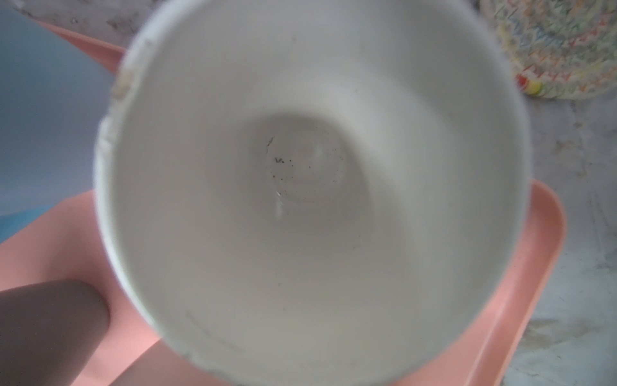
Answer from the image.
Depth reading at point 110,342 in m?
0.166 meters.
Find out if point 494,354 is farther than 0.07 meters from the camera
Yes.
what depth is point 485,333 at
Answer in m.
0.156 meters.
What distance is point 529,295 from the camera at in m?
0.143 meters.
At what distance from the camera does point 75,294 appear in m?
0.148 meters.
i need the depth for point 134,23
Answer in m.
0.139 meters.
